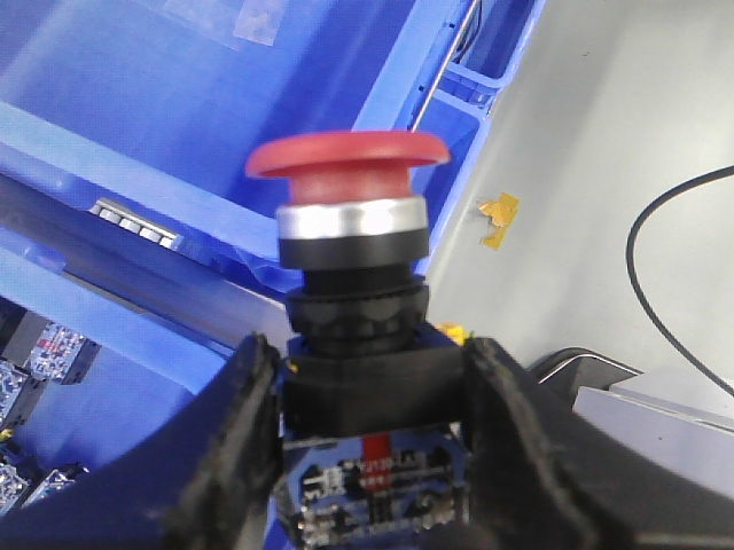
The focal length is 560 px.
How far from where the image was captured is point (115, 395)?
34.7 cm

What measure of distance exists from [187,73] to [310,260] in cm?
34.7

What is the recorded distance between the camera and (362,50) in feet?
1.368

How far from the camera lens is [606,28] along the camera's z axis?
48.65 inches

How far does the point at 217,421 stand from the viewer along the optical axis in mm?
84

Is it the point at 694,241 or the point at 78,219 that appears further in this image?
the point at 694,241

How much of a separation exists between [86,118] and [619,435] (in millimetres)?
783

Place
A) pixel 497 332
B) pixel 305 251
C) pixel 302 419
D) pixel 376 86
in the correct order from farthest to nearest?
pixel 497 332, pixel 376 86, pixel 305 251, pixel 302 419

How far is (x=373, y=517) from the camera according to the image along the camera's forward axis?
9.6 cm

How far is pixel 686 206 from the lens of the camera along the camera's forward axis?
3.759 feet

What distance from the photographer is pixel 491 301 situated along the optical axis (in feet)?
3.618

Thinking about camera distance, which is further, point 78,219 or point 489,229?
point 489,229

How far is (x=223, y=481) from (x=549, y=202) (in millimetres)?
1151

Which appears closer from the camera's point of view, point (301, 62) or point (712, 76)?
point (301, 62)

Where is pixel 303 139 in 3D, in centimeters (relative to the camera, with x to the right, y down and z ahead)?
(-1.2, -2.0, 10.3)

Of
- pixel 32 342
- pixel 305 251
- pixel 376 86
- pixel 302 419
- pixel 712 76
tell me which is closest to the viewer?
pixel 302 419

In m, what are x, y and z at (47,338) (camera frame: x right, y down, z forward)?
(-0.181, 0.049, 0.323)

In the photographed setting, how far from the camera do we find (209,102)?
0.402 metres

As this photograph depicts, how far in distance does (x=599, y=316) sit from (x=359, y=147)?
3.601 ft

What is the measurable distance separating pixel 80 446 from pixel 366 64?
0.314 meters

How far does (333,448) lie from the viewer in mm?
73

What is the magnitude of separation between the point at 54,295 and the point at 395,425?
17.0 cm

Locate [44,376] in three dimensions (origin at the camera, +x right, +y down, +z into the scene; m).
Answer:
(-0.182, 0.070, 0.321)
